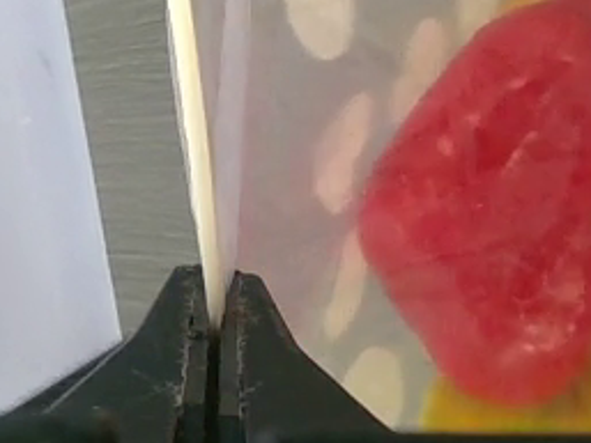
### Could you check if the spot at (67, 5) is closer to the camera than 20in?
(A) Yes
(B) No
B

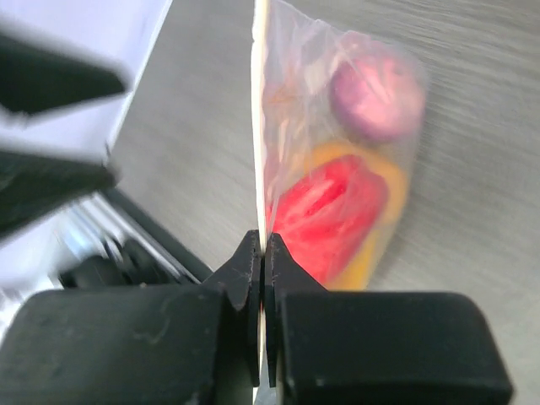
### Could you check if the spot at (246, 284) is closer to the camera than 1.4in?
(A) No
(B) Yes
A

